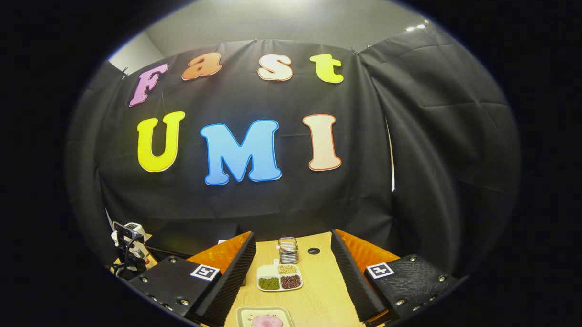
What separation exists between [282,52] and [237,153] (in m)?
0.783

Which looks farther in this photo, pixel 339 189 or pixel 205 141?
pixel 339 189

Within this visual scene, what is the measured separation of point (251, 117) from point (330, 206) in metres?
0.662

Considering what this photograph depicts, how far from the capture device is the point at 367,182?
797mm

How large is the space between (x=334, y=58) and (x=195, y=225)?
147.3cm

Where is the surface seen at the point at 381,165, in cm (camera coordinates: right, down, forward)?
(52.7, 0.6, 79.0)

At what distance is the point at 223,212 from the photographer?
2.202ft

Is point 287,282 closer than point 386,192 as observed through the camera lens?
Yes

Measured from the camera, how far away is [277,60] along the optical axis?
73.2cm

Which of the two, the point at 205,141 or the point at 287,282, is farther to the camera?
the point at 205,141

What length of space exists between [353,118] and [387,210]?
67.3 cm

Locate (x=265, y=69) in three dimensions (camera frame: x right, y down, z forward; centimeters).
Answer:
(-14.1, -61.0, 71.1)

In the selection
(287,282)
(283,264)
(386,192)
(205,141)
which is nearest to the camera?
(287,282)

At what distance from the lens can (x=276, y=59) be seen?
28.76 inches

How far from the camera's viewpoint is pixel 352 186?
2.664 ft

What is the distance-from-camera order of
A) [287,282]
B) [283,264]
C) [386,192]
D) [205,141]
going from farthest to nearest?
[386,192] > [205,141] > [283,264] > [287,282]

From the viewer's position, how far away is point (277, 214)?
2.381 ft

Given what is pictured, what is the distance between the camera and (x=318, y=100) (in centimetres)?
77.2

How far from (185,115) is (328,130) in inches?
29.18

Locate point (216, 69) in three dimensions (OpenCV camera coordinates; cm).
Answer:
(-42.1, -61.0, 63.9)

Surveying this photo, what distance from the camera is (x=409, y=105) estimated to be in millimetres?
617

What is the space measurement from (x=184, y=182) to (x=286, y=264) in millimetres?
623

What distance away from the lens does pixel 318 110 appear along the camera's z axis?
770 millimetres
